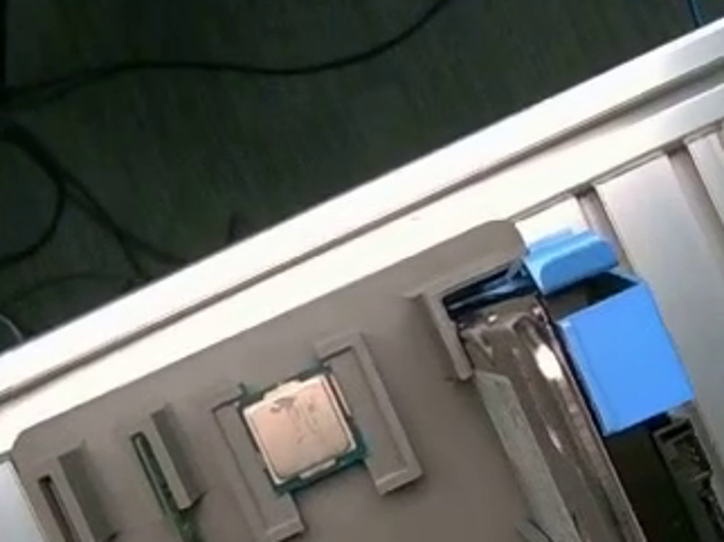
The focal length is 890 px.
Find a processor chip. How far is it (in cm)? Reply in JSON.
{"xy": [297, 423], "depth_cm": 32.0}
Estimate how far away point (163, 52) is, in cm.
117.6
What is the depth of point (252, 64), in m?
1.177
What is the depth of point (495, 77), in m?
1.183
